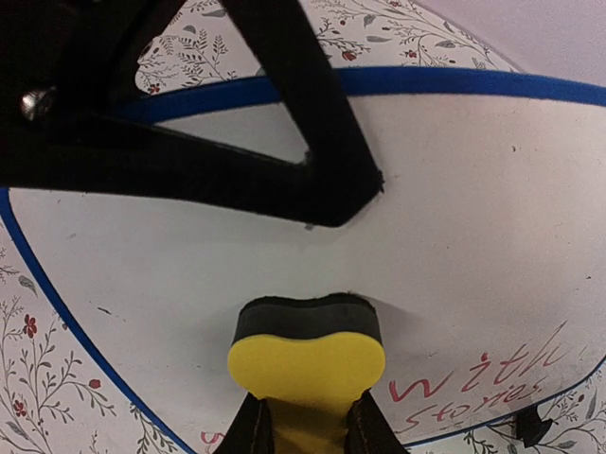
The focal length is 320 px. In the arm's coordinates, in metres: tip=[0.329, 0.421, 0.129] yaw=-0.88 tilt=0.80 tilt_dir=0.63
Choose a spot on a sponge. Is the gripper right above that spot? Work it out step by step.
Sponge: at (306, 355)
Spot straight below the gripper: (309, 391)
Offset right in the picture ≈ -0.002 m
Offset up in the picture ≈ 0.013 m
Picture right, in the arm's axes = (cos(yaw), sin(yaw)) = (cos(-0.88), sin(-0.88)) = (0.637, -0.771)
Picture up, in the arm's axes = (-sin(yaw), cos(yaw)) = (0.771, 0.637)
Move = offset right · picture right + offset up · picture up = -0.002 · (0.637, -0.771) + 0.013 · (0.771, 0.637) = (0.009, 0.010) m
Goal = tip + move = (0.329, 0.421) + (0.009, 0.010) = (0.338, 0.431) m
Distance to move = √(0.009² + 0.010²) = 0.013 m
Lined up (within 0.02 m)? 0.013 < 0.02, so yes
